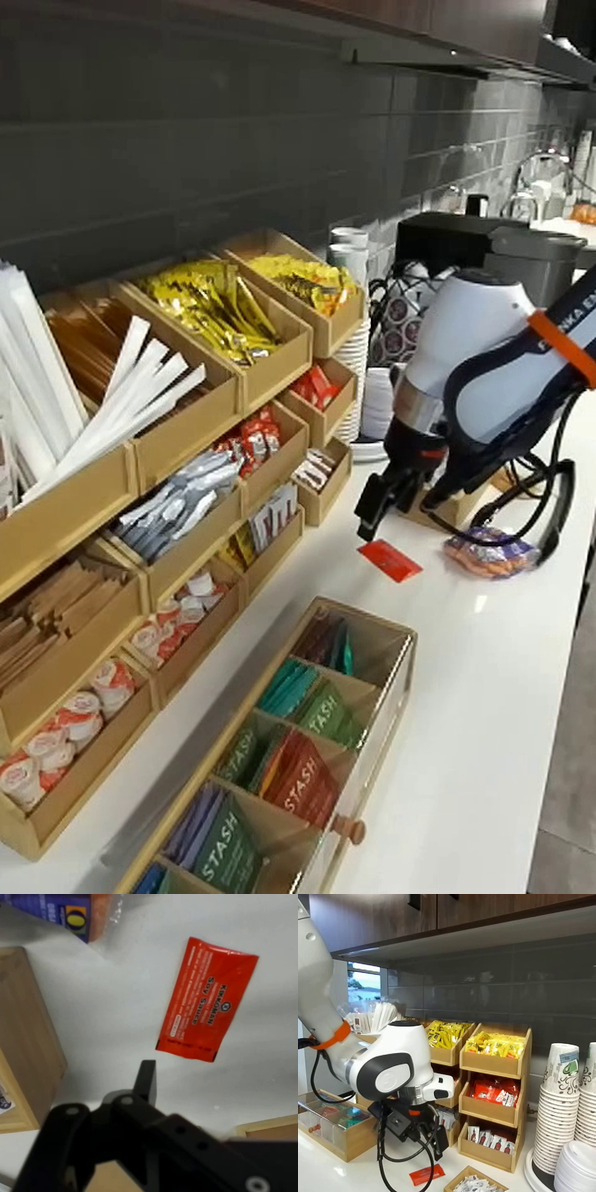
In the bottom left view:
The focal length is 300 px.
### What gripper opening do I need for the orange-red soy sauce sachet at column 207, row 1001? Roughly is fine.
0.05 m

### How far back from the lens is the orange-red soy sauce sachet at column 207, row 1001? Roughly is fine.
0.20 m

